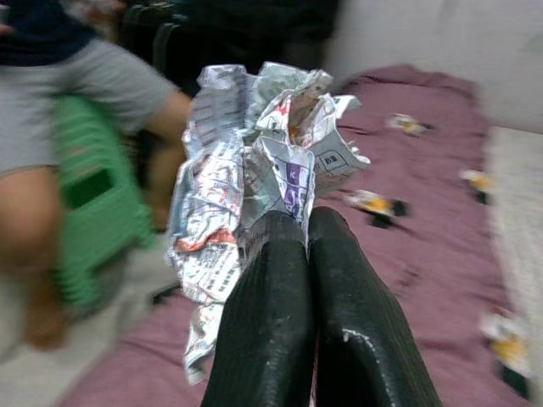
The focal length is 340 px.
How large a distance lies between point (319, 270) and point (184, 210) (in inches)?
2.96

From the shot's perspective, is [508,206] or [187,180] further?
[508,206]

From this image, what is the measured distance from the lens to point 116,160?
0.957 m

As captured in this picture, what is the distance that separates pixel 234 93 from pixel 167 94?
33.70 inches

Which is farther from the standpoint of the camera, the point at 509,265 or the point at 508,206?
the point at 508,206

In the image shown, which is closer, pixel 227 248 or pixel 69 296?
pixel 227 248

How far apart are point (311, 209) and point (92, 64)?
93.7cm

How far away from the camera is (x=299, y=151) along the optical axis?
108 mm

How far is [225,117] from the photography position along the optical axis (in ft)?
0.444

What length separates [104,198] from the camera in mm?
945

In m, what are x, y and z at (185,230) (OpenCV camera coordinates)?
(-0.031, 0.010, 0.126)

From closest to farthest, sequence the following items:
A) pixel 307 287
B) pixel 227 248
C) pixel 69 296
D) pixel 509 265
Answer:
pixel 307 287 < pixel 227 248 < pixel 509 265 < pixel 69 296

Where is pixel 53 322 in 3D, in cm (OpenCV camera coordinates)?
(-55.9, 30.9, 88.3)

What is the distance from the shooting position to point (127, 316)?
0.960 m

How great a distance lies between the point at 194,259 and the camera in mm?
123

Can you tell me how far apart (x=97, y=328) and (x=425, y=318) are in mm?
840

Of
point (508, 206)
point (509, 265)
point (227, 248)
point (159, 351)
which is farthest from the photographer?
point (508, 206)

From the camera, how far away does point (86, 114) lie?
2.887ft

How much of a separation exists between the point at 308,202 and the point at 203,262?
47mm

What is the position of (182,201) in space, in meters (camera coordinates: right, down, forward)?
(-0.033, 0.000, 0.131)

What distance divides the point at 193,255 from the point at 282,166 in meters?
0.046

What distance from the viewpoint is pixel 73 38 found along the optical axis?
0.830m

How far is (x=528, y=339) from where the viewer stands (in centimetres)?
48.3
